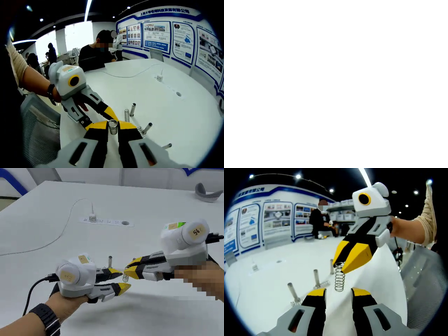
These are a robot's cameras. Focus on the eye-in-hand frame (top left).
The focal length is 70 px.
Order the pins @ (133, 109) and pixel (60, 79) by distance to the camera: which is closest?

Pixel (60, 79)

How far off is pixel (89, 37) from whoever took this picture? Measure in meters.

3.557 m

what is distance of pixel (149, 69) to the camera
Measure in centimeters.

58.1 cm

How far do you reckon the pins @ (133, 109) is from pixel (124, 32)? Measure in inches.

166.8 in

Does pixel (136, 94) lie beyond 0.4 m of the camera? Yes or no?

No

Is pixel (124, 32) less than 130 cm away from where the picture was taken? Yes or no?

No

